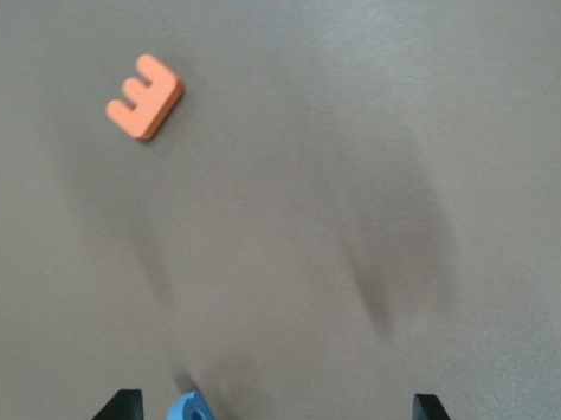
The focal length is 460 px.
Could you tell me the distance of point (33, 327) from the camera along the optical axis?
0.230 meters

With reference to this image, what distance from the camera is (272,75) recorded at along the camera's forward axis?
0.194 meters

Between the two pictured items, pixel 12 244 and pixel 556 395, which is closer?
pixel 556 395

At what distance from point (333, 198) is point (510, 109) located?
76mm

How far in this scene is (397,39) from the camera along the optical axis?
0.181m

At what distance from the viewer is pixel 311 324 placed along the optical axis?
195mm

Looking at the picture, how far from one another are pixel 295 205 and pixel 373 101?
5.3 centimetres

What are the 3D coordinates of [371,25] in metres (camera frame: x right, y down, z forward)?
(0.036, -0.072, 0.183)

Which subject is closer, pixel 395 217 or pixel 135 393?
pixel 135 393

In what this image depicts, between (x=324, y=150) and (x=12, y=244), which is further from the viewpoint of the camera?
(x=12, y=244)

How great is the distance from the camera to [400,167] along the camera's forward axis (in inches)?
7.20

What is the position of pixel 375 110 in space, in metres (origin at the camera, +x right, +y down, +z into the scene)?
(0.038, -0.040, 0.184)

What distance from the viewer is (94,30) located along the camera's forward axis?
21.3 centimetres

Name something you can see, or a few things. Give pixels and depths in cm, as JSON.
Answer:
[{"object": "orange letter", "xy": [146, 97], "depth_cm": 20.0}]

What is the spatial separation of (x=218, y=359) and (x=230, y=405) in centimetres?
2.2

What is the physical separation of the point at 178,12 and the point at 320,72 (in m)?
0.067

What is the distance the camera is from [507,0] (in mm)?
171

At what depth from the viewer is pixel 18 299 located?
0.231 metres
